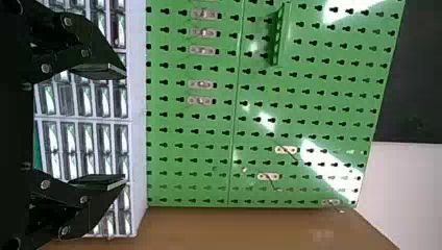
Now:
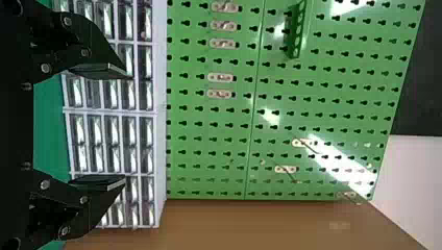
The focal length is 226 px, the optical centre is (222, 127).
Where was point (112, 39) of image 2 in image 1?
hidden
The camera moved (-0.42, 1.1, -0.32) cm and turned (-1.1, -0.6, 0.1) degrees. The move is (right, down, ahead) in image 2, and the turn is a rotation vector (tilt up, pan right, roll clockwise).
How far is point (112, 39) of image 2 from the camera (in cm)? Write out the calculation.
In image 1: hidden, so can't triangulate
Depth by eye ~ 54.8 cm
